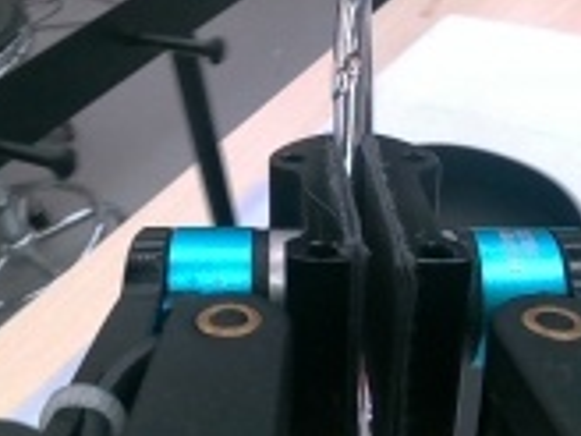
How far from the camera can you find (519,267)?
3.45 inches

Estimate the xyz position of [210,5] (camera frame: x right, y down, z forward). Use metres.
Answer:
(-0.030, -0.079, 0.282)

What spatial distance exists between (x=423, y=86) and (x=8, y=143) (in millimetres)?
378

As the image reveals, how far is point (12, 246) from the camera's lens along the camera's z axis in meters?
1.307

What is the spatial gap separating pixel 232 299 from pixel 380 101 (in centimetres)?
47.0

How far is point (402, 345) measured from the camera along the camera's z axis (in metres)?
0.085

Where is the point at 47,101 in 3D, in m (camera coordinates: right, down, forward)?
(-0.075, -0.036, 0.237)

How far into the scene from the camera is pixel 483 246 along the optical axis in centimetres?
9.0

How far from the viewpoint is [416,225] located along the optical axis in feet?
0.298

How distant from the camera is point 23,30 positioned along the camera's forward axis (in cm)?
105.0

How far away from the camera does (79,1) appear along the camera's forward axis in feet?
7.561

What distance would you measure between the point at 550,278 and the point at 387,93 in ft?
1.528

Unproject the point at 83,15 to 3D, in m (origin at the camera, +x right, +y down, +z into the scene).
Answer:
(-0.609, -0.593, 2.229)

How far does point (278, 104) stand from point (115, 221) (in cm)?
90.0

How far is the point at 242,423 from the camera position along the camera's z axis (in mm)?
62

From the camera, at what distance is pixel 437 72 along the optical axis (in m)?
0.552
